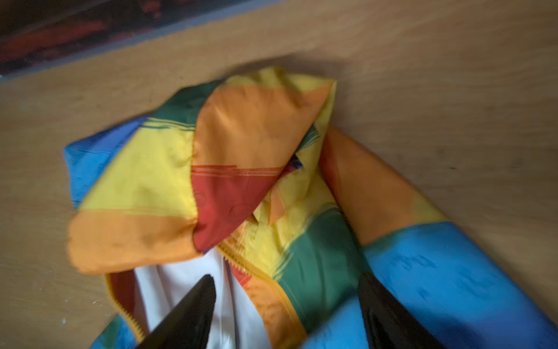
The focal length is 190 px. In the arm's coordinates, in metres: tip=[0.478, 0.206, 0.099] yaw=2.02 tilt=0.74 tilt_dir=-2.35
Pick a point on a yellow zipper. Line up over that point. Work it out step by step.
Yellow zipper: at (134, 326)
Where the gripper would land: (303, 261)
Error right in the image ≈ -0.144 m
Error up in the image ≈ -0.054 m
Image right, in the arm's axes = (cos(yaw), sin(yaw)) = (cos(2.02), sin(2.02)) = (-0.434, 0.901)
Image up, in the arm's axes = (-sin(yaw), cos(yaw)) = (-0.901, -0.434)
Move = error right × image right + error up × image up = -0.144 × (-0.434, 0.901) + (-0.054) × (-0.901, -0.434) = (0.111, -0.106) m
New position = tip + move = (0.478, 0.206) + (0.111, -0.106) = (0.589, 0.100) m
Distance to move = √(0.111² + (-0.106)²) = 0.153 m
Lined up to begin with (within 0.02 m)? 0.153 ≥ 0.02, so no
